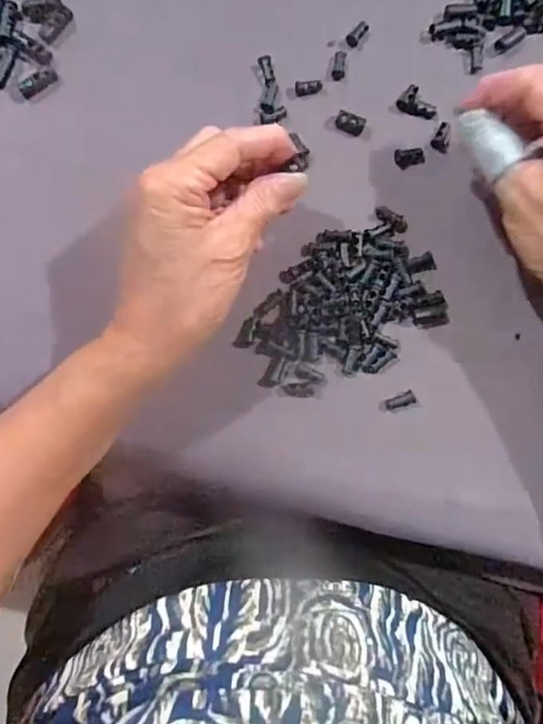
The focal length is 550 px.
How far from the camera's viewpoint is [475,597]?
391mm

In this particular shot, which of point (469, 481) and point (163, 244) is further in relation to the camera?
point (469, 481)

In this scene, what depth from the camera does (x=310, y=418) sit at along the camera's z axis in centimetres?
31.4

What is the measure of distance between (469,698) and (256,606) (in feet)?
0.40

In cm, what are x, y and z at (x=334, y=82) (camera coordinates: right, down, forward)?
(3.9, -17.5, 33.8)

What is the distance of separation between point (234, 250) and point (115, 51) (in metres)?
0.48

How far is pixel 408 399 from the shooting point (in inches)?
12.46

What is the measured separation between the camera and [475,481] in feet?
1.02

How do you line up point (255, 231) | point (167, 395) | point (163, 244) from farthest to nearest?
1. point (167, 395)
2. point (255, 231)
3. point (163, 244)

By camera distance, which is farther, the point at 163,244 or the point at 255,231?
the point at 255,231

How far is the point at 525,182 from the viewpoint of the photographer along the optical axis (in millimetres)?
271

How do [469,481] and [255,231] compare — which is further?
[469,481]

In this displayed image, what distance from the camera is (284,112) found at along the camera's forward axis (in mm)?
332

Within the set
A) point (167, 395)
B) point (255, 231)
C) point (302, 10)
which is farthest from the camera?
point (302, 10)

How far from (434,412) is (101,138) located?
524mm

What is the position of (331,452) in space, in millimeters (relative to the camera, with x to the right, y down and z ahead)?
(33, 50, 310)

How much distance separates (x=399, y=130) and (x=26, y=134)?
0.43m

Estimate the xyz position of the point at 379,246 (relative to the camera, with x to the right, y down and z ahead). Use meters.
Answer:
(0.063, -0.069, 0.325)

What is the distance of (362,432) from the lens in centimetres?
31.3

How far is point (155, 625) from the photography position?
0.32 m

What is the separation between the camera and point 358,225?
32.9 centimetres

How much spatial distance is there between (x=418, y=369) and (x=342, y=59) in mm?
198

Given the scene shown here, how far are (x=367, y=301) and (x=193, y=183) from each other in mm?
127
